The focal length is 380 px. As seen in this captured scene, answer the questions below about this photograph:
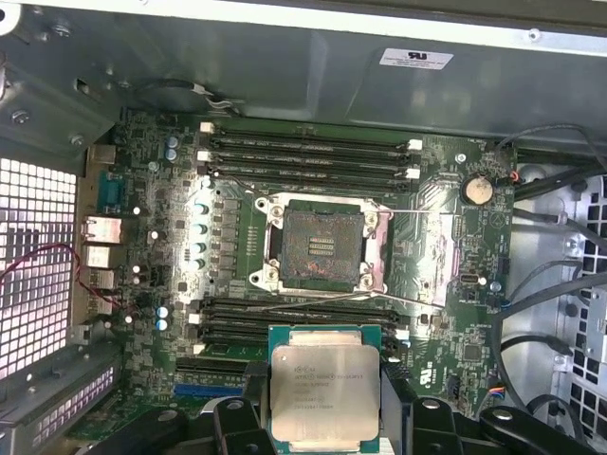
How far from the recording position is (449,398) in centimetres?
28.6

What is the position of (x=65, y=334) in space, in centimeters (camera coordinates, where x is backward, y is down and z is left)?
(-24.2, 6.7, 15.5)

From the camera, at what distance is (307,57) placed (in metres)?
0.180

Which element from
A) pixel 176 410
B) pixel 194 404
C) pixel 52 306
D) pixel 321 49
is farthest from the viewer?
pixel 194 404

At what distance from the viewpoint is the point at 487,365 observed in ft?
0.943

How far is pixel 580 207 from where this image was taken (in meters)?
0.298

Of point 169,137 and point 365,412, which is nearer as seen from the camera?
point 365,412

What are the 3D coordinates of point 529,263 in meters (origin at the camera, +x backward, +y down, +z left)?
(-0.300, 0.026, -0.183)

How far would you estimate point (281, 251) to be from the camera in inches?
11.04

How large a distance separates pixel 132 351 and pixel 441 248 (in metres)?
0.247

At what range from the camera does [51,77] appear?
169 mm

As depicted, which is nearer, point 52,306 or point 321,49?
point 321,49

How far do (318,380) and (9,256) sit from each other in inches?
6.63

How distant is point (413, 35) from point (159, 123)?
20.9 cm

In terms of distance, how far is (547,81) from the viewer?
0.585 feet

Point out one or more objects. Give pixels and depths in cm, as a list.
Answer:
- cpu (324, 391): 14.4 cm
- empty socket (324, 248): 28.0 cm
- motherboard (446, 242): 28.5 cm

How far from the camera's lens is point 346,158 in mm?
281

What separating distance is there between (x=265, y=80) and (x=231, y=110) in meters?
0.066
